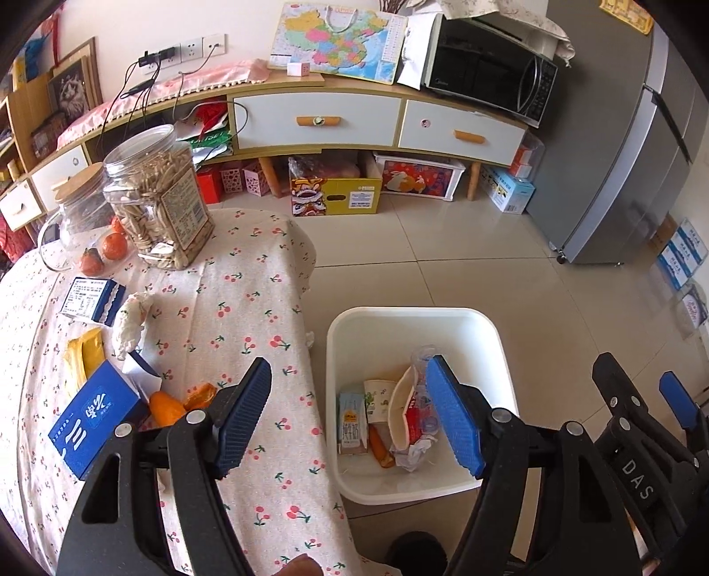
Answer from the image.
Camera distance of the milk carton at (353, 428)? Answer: About 17.9 in.
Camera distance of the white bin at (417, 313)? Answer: About 13.1 in.
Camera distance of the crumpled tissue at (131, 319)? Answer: About 7.5 in.
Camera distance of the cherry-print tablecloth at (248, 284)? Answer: About 10.8 in.
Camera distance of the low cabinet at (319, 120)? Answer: About 25.5 in.
